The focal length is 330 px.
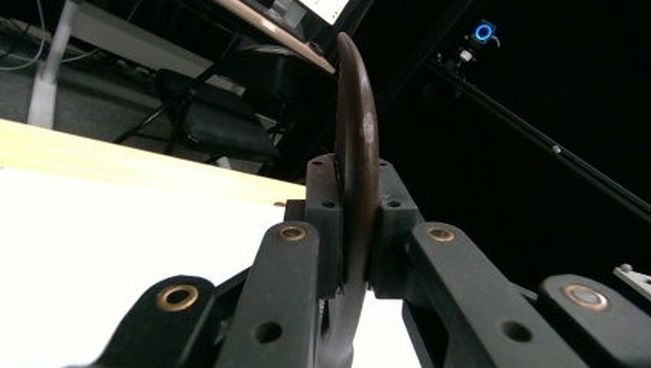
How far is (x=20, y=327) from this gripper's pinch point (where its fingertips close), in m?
0.239

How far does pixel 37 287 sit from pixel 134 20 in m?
1.716

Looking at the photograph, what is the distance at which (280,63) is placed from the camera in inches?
36.40

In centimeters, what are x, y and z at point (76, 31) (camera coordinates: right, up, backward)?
(-96.9, 59.5, -128.6)

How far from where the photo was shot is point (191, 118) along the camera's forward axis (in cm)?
100.9

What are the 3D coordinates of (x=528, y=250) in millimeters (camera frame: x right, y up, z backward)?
(689, -225, -1120)

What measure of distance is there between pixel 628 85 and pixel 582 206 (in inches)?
14.96

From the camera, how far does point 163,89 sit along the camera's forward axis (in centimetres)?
108.6

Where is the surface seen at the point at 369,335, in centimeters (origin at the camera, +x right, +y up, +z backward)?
(5.4, -18.6, -41.0)

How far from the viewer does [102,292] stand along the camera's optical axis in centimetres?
25.3

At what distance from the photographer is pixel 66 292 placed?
0.779ft

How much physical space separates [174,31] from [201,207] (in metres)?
1.601

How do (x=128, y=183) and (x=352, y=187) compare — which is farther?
(x=128, y=183)

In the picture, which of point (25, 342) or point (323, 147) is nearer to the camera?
point (25, 342)

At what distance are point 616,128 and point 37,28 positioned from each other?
222.5 centimetres

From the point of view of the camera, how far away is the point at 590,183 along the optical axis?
3.295 feet

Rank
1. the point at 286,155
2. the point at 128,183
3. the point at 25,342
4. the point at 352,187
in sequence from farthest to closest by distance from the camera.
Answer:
the point at 286,155, the point at 128,183, the point at 25,342, the point at 352,187

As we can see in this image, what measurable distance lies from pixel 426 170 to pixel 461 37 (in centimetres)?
55.3

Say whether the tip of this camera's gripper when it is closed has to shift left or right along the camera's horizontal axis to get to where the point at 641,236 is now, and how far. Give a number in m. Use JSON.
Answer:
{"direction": "right", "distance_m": 0.877}

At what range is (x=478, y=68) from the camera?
1300mm

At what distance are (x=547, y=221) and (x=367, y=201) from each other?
1.244 metres

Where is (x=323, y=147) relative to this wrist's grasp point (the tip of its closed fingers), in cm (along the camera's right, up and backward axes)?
(-1.9, 17.5, -148.0)

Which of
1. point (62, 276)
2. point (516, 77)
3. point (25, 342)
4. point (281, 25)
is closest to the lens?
point (25, 342)

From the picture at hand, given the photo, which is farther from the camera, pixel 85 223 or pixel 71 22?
pixel 71 22

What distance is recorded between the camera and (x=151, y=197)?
1.175ft

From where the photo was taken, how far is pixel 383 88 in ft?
4.813

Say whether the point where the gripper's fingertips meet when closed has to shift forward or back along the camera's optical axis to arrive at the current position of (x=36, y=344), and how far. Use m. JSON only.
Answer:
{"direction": "forward", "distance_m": 0.094}
